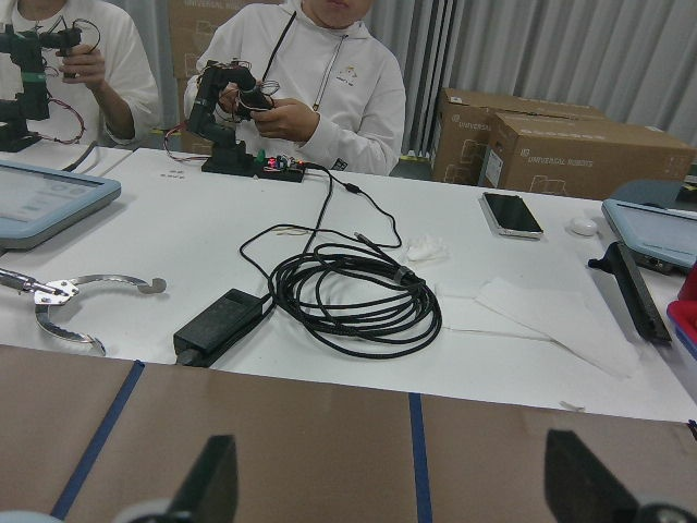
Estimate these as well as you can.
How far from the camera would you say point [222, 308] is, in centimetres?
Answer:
58.9 centimetres
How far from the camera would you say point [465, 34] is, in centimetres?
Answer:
294.1 centimetres
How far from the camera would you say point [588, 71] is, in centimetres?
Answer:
301.4 centimetres
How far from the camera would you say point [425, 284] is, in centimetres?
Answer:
70.7 centimetres
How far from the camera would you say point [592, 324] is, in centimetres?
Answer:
68.5 centimetres
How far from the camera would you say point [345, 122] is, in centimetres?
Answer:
129.1 centimetres
